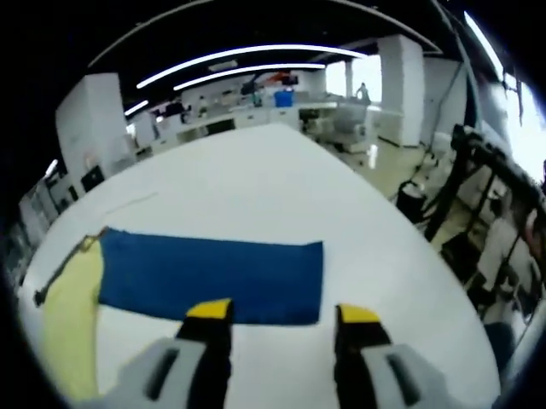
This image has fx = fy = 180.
**Question:** Which is nearer to the camera, would you say: pixel (179, 305) or pixel (159, 187)?
**Answer:** Pixel (179, 305), by the look of it.

**Question:** What's the distance from my viewpoint to pixel (374, 150)?
**Answer:** It's roughly 2.637 m from the lens.

**Question:** What depth does the camera see pixel (252, 331) at?
**Answer:** About 0.126 m.

